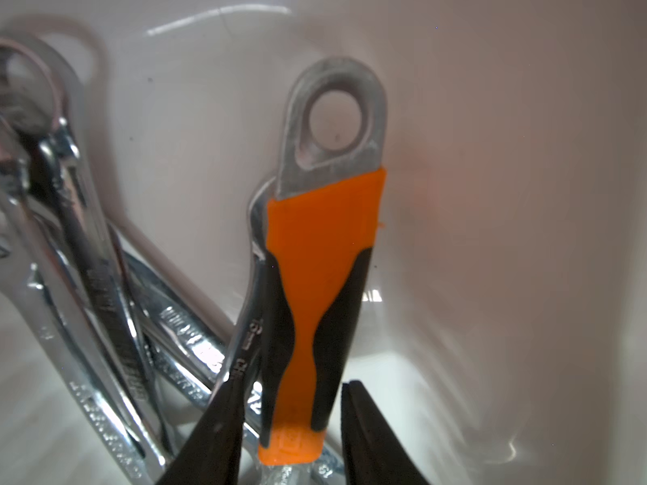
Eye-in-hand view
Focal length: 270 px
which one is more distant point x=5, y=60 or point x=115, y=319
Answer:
Point x=115, y=319.
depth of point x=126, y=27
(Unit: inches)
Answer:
2.8 inches.
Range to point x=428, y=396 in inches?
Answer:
4.9 inches.
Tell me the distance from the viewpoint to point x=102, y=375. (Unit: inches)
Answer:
3.9 inches.
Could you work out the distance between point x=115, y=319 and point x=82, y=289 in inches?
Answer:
0.6 inches.
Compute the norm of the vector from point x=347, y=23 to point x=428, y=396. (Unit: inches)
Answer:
5.3 inches.
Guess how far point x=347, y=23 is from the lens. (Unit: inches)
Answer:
3.0 inches.
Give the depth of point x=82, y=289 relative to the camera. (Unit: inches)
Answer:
3.6 inches.
